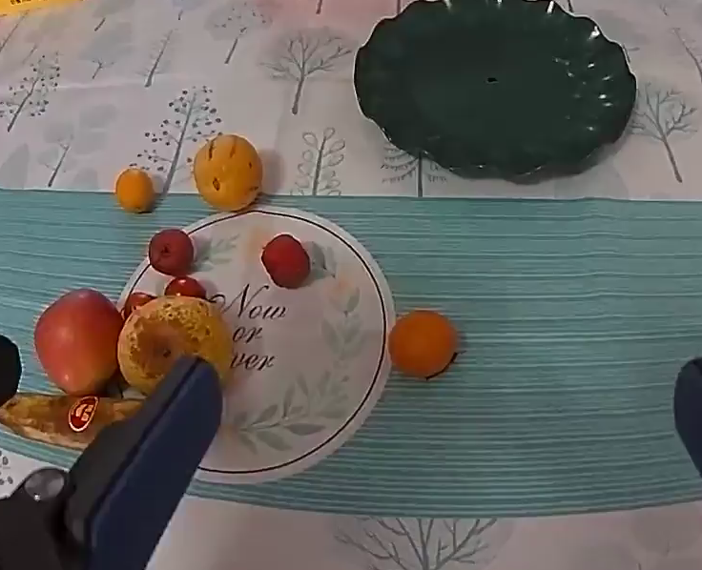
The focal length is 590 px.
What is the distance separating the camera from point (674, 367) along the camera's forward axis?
1.074 ft

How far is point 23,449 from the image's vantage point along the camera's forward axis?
352 millimetres

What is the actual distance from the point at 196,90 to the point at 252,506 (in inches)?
14.58

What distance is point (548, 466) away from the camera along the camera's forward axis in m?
0.312

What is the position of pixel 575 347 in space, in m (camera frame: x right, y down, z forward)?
(0.139, 0.042, 0.346)

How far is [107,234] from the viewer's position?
0.437 m

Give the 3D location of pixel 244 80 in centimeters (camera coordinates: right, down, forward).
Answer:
(-10.2, -18.4, 50.9)

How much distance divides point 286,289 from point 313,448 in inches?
4.37

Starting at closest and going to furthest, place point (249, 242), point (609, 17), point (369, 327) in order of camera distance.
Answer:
1. point (369, 327)
2. point (249, 242)
3. point (609, 17)

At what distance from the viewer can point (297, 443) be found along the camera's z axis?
340mm

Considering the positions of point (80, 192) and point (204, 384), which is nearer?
point (204, 384)

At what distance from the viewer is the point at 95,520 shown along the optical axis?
0.079 metres

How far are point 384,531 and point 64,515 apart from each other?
0.844ft

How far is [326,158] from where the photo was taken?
44.9cm

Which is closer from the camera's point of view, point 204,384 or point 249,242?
point 204,384

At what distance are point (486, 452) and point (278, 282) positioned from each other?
0.553 ft

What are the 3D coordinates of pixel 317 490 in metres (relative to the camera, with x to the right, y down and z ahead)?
(-0.022, 0.119, 0.324)

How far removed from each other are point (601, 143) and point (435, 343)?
7.96 inches

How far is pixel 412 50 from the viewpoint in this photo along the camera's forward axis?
1.590 ft

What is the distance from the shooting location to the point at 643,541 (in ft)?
0.915

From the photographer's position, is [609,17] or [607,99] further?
[609,17]

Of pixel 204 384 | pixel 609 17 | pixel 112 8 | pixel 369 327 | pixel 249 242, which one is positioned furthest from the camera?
pixel 112 8

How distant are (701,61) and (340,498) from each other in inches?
19.77
